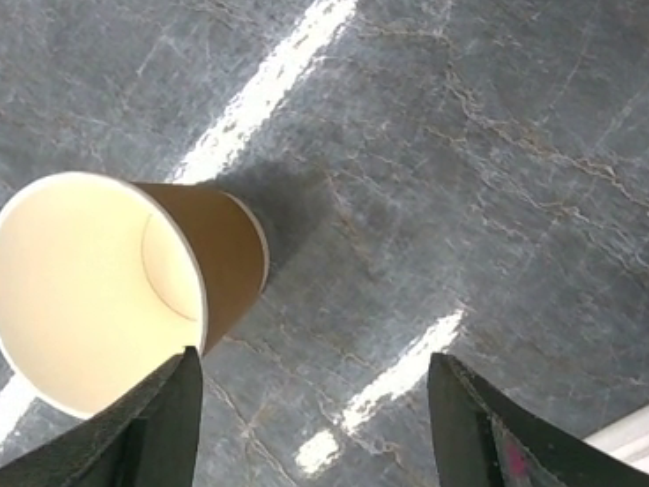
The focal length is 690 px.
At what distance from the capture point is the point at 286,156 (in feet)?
0.990

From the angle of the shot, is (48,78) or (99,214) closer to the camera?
(99,214)

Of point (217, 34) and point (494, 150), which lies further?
point (217, 34)

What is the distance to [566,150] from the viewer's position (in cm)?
26.8

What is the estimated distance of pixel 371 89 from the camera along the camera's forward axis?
0.287 metres

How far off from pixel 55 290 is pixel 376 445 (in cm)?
15.5

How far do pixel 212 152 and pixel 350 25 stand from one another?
82 mm

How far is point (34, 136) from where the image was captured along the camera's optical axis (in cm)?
33.8

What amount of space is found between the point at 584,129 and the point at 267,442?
198mm

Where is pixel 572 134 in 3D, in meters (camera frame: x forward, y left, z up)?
(0.267, -0.095, 0.041)

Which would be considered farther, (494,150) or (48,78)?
(48,78)

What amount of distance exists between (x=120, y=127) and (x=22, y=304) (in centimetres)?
10.8

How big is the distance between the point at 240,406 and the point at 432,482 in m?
0.097

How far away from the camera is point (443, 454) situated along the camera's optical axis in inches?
5.26

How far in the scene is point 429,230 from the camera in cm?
28.9

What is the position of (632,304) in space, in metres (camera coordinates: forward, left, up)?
(0.270, -0.121, -0.024)

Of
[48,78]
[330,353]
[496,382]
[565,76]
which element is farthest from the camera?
[48,78]

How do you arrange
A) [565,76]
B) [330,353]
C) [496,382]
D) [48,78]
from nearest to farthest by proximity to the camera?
[565,76] → [496,382] → [330,353] → [48,78]

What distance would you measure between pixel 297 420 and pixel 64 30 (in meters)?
0.212

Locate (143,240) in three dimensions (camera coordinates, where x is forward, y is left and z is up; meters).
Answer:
(0.321, 0.084, 0.001)

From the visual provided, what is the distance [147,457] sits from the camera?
10.1cm

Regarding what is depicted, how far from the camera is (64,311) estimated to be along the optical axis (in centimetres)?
26.3

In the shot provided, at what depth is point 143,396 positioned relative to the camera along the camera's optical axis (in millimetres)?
117
